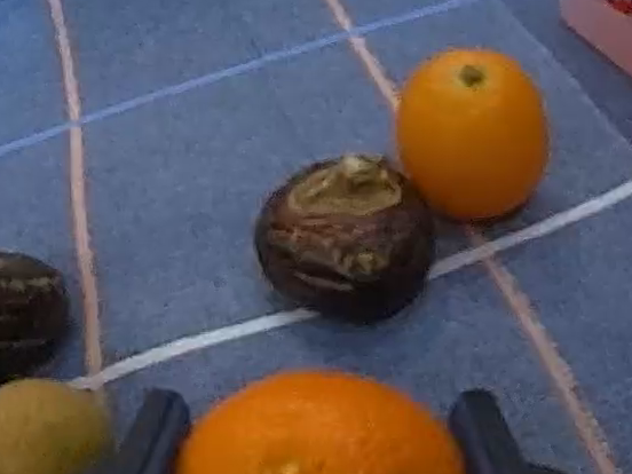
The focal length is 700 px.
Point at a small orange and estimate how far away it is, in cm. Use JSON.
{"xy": [467, 118], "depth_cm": 13.8}
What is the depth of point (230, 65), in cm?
21.0
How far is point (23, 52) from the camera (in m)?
0.22
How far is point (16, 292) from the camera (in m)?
0.14
